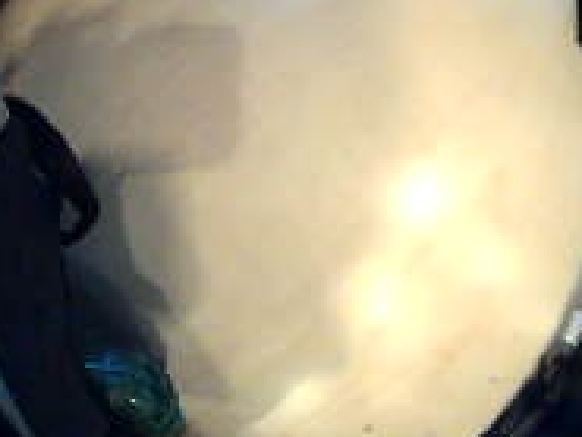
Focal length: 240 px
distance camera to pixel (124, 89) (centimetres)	7.5
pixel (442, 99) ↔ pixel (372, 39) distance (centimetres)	3.7
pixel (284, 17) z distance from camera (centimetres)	7.4
